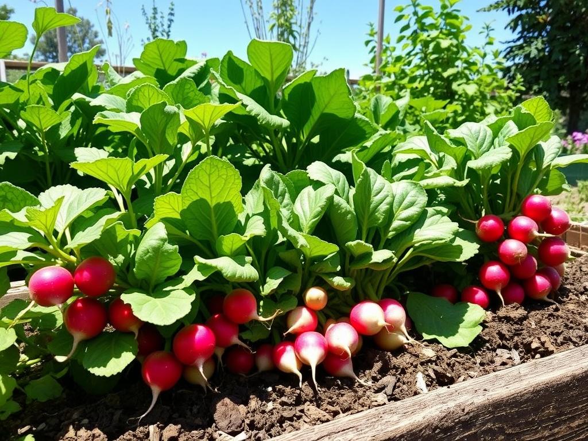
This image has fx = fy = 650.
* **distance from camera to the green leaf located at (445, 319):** 71.2 centimeters
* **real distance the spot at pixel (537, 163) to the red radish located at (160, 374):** 50.1 centimeters
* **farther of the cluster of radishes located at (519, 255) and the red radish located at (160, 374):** the cluster of radishes
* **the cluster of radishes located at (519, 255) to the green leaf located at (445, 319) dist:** 11.6 centimeters
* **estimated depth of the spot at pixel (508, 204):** 79.2 centimeters
